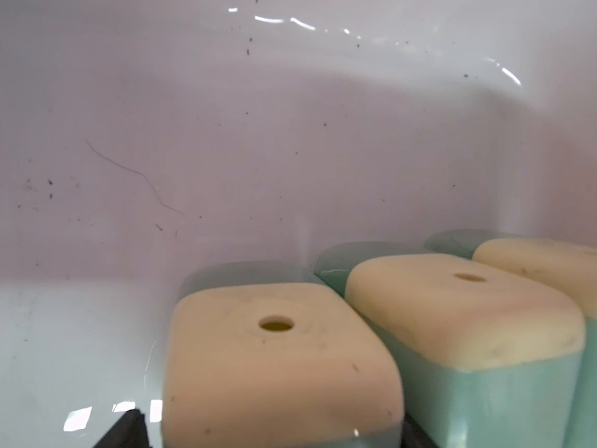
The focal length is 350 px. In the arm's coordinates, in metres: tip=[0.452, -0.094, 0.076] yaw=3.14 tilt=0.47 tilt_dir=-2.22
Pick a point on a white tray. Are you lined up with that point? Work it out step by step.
White tray: at (487, 64)
Where the gripper would land: (269, 419)
Offset right in the picture ≈ 0.122 m
Offset up in the picture ≈ 0.113 m
Picture right, in the arm's axes = (cos(yaw), sin(yaw)) = (cos(3.14), sin(3.14)) = (-1.000, 0.002)
Picture up, in the arm's axes = (-sin(yaw), cos(yaw)) = (-0.002, -1.000)
Move = offset right × picture right + offset up × picture up = 0.122 × (-1.000, 0.002) + 0.113 × (-0.002, -1.000) = (-0.122, -0.113) m
New position = tip + move = (0.452, -0.094) + (-0.122, -0.113) = (0.330, -0.207) m
Length of the move = √((-0.122)² + (-0.113)²) = 0.166 m
Lined up (within 0.02 m)? 0.166 ≥ 0.02, so no
